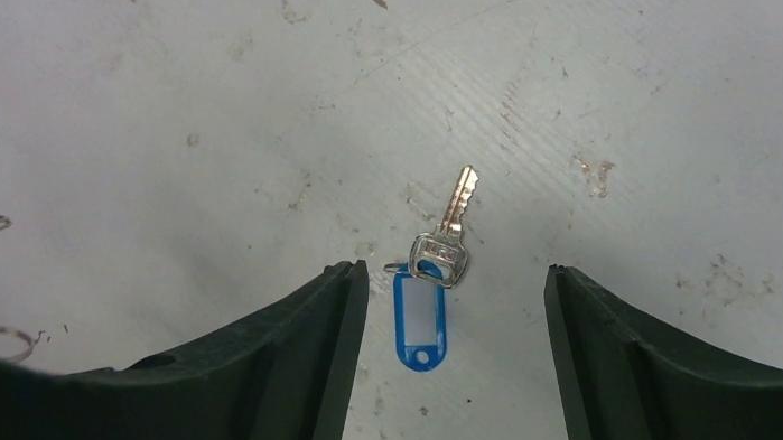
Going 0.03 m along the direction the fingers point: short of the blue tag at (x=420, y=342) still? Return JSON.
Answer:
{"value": false}
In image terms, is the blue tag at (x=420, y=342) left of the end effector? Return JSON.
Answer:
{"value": true}
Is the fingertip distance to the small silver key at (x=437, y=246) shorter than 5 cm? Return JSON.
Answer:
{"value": false}
